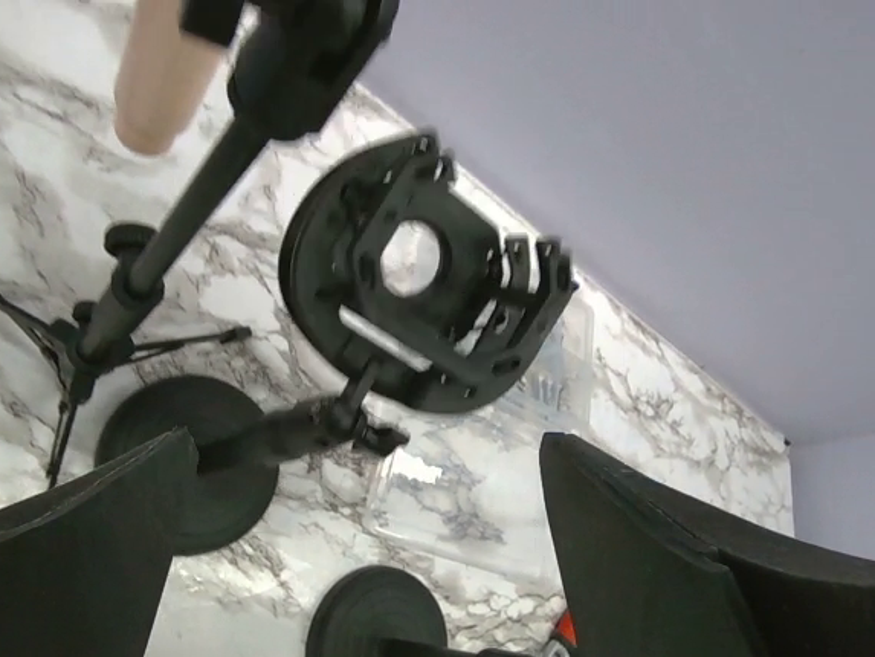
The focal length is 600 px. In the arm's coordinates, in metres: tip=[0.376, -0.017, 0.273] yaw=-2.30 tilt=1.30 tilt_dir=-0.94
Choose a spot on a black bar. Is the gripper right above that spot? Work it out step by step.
Black bar: at (242, 144)
Going straight down, the gripper lands at: (126, 530)
Offset right in the picture ≈ -0.044 m, after correcting for the viewing angle (in raw pixels, the point is right of the landing spot)
Offset up in the picture ≈ 0.066 m
Picture right, in the arm's axes = (cos(yaw), sin(yaw)) = (cos(-2.30), sin(-2.30)) = (-0.666, -0.746)
Picture up, in the arm's axes = (-sin(yaw), cos(yaw)) = (0.746, -0.666)
Move = offset right × picture right + offset up × picture up = -0.044 × (-0.666, -0.746) + 0.066 × (0.746, -0.666) = (0.079, -0.011) m
New position = tip + move = (0.376, -0.017) + (0.079, -0.011) = (0.455, -0.028) m
Length of the move = √(0.079² + (-0.011)²) = 0.080 m
Lined up (within 0.02 m)? 0.080 ≥ 0.02, so no
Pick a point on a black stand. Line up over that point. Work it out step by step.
Black stand: at (377, 656)
Going straight down, the gripper lands at: (126, 530)
Offset right in the picture ≈ 0.163 m
Offset up in the picture ≈ -0.073 m
Picture right, in the arm's axes = (cos(yaw), sin(yaw)) = (cos(-2.30), sin(-2.30)) = (-0.666, -0.746)
Picture up, in the arm's axes = (-sin(yaw), cos(yaw)) = (0.746, -0.666)
Move = offset right × picture right + offset up × picture up = 0.163 × (-0.666, -0.746) + (-0.073) × (0.746, -0.666) = (-0.163, -0.073) m
New position = tip + move = (0.376, -0.017) + (-0.163, -0.073) = (0.213, -0.090) m
Length of the move = √((-0.163)² + (-0.073)²) = 0.179 m
Lined up before the move (within 0.02 m)? 0.179 ≥ 0.02, so no
